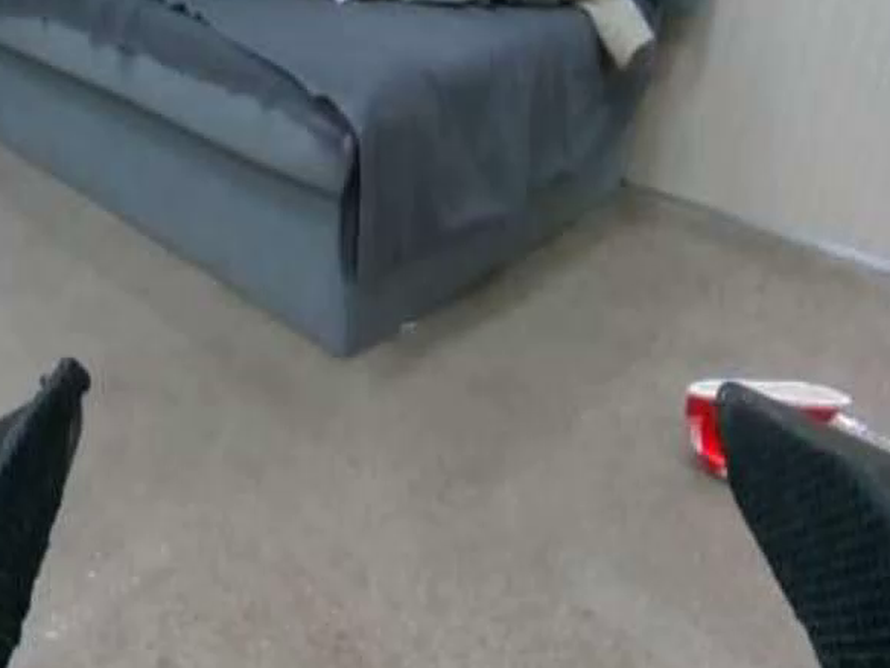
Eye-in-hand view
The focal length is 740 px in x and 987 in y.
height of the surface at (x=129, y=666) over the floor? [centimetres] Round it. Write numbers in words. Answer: zero centimetres
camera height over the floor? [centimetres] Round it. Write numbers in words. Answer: forty-seven centimetres
